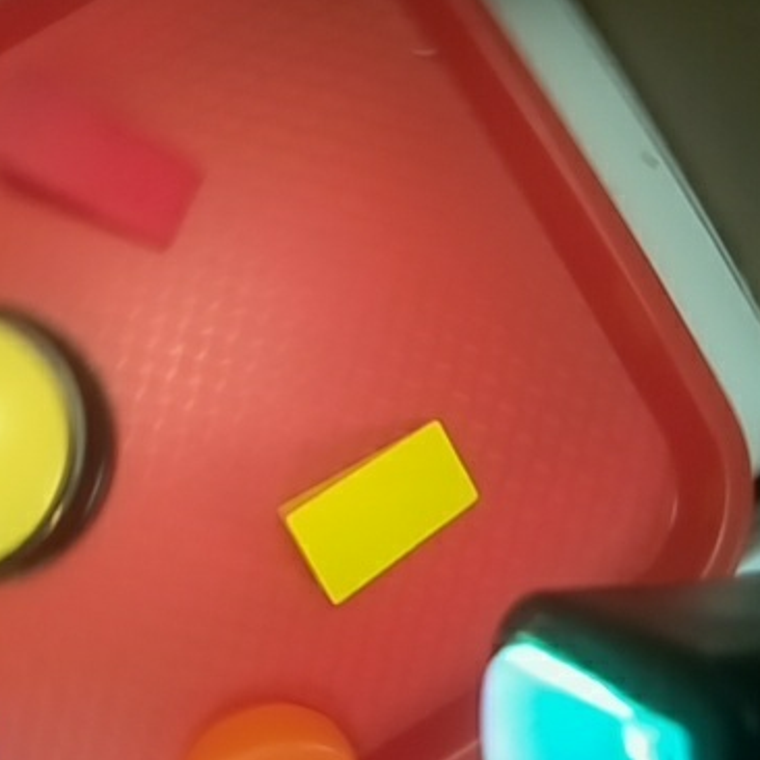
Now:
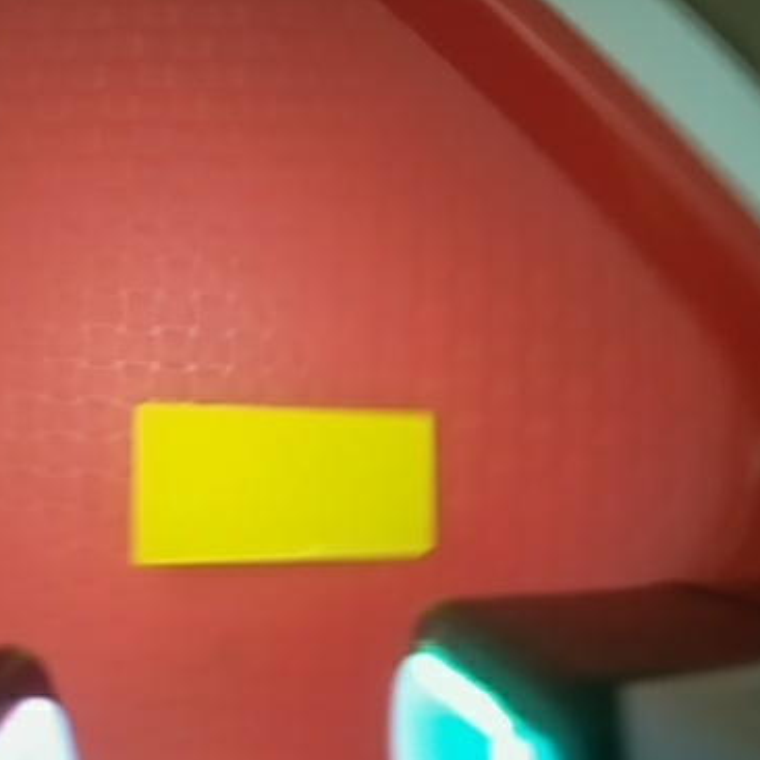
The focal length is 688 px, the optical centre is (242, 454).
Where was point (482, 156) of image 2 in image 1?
[544, 280]
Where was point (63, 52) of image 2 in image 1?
[275, 138]
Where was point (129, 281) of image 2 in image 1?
[295, 316]
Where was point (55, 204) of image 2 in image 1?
[252, 250]
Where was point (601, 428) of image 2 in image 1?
[582, 477]
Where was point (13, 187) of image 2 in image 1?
[224, 231]
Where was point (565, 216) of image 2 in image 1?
[589, 332]
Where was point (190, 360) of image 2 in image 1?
[326, 379]
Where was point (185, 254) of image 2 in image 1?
[336, 305]
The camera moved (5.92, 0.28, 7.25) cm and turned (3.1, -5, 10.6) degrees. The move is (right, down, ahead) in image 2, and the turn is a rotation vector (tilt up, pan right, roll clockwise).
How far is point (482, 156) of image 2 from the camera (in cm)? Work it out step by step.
Same point in image 1: (544, 280)
Lens distortion: small
With the camera's turn undone = (544, 280) rotated by (-3.1, 5, -10.6) degrees = (578, 253)
Parallax in y = 253 - 156 = 97 px
Pixels from centre = 253 - 454 = -201 px
Depth = (focal length · move down - pixels from centre · move ahead) / parallax = (688 · 0.28 - (-201) · 7.25) / 97 = (192.64 - (-1457.25)) / 97 = 1649.89 / 97 = 17.0 cm
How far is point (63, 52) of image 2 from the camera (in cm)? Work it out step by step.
Same point in image 1: (275, 138)
Lens distortion: too large to triangulate
Depth by eye ≈ 17.1 cm
